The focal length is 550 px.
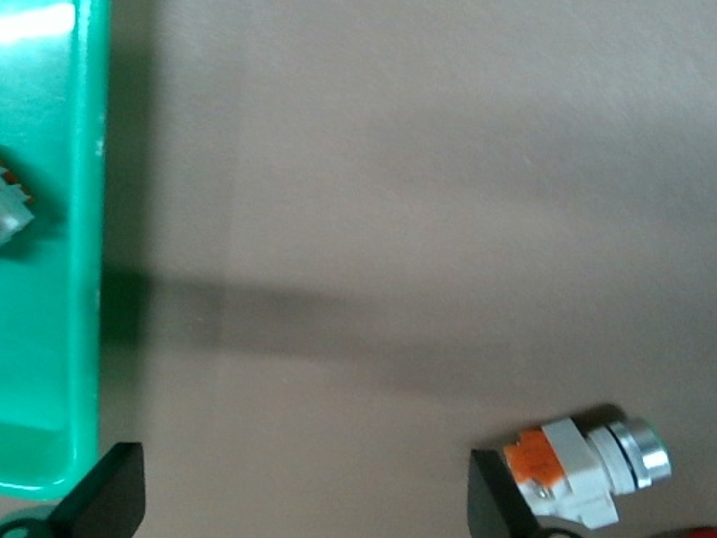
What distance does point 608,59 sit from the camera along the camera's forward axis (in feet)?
0.68

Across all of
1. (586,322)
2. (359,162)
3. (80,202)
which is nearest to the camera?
(80,202)

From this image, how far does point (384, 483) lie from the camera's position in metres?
0.27

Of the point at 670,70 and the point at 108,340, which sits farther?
the point at 108,340

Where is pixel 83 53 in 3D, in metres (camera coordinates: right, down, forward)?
(-0.092, -0.072, 0.180)

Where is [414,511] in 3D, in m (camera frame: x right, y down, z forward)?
(0.028, 0.121, 0.275)

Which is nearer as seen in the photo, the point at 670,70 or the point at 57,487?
the point at 670,70

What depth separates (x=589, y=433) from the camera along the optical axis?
10.17 inches

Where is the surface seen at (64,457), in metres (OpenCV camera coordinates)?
(-0.133, 0.085, 0.243)

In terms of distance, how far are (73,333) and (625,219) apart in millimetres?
226

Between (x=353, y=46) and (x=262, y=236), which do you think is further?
(x=262, y=236)

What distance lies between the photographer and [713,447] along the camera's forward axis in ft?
0.86

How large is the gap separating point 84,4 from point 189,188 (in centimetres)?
7.4

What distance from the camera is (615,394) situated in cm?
25.2

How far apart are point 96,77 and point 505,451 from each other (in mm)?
226

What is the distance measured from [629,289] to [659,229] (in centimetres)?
2.7

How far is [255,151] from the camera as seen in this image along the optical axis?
0.715 ft

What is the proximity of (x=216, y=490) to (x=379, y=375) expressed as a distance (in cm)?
10.4

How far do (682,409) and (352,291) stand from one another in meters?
0.16

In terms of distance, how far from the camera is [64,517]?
11.2 cm

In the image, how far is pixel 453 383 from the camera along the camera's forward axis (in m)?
0.25

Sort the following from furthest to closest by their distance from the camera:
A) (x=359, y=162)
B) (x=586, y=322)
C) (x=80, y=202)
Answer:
(x=586, y=322) > (x=359, y=162) > (x=80, y=202)

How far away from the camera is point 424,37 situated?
0.20 m
